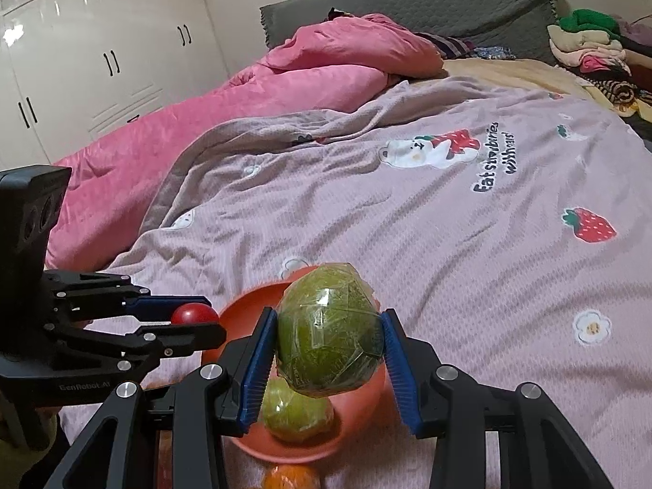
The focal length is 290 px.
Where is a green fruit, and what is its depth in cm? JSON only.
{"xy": [330, 346], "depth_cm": 9.4}
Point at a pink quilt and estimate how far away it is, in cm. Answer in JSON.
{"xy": [118, 188], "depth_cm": 40.2}
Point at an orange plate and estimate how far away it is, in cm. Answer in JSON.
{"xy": [354, 409], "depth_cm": 16.8}
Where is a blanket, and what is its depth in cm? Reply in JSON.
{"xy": [521, 232], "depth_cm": 24.3}
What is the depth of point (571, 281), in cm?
17.9
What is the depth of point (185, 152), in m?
0.412
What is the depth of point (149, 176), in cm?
41.5
